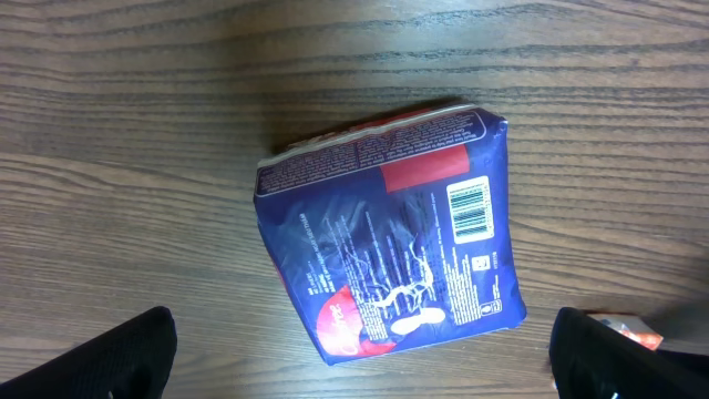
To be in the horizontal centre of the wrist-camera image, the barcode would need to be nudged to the left.
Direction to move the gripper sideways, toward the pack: right.
